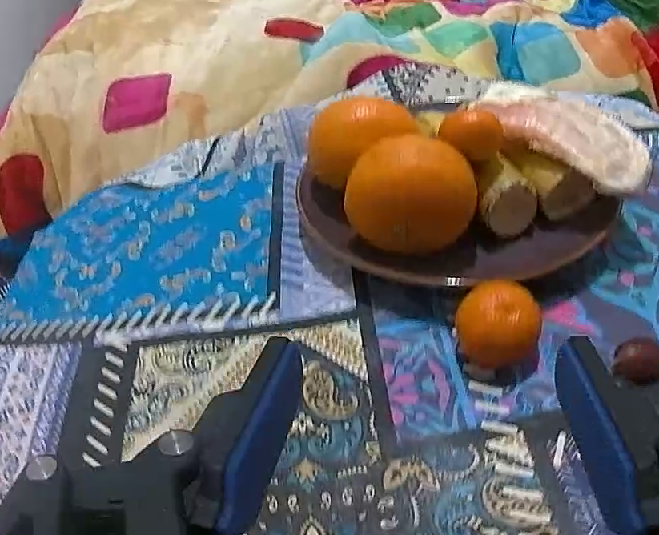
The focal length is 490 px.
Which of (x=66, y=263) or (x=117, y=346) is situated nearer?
(x=117, y=346)

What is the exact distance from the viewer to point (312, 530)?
168 mm

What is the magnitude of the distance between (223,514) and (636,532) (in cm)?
6.5

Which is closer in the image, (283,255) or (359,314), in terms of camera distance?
(359,314)

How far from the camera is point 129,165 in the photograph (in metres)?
0.528

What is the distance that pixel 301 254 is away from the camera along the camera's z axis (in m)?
0.281

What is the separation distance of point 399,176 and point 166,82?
447 millimetres

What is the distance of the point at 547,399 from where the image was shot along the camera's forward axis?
189 mm

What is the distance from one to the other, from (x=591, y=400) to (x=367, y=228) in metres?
0.158

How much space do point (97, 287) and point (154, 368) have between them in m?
0.084

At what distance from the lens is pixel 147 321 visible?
0.261m

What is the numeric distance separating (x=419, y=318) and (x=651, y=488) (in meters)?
0.172

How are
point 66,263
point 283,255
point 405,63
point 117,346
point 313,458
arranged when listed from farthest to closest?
point 405,63, point 66,263, point 283,255, point 117,346, point 313,458

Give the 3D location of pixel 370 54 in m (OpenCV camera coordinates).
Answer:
(0.037, -0.225, 0.486)

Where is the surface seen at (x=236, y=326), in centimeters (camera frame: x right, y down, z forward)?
(-4.8, 3.0, 25.0)

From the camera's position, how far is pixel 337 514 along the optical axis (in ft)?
0.564

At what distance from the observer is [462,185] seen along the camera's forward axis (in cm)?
22.2

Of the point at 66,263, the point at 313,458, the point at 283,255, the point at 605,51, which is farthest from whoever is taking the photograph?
the point at 605,51

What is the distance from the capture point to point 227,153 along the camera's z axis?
0.486 m

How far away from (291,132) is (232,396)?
1.331 ft

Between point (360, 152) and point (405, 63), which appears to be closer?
point (360, 152)

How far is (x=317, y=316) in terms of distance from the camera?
24.6 centimetres

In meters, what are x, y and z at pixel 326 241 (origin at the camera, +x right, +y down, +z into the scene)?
(-0.002, -0.013, 0.252)
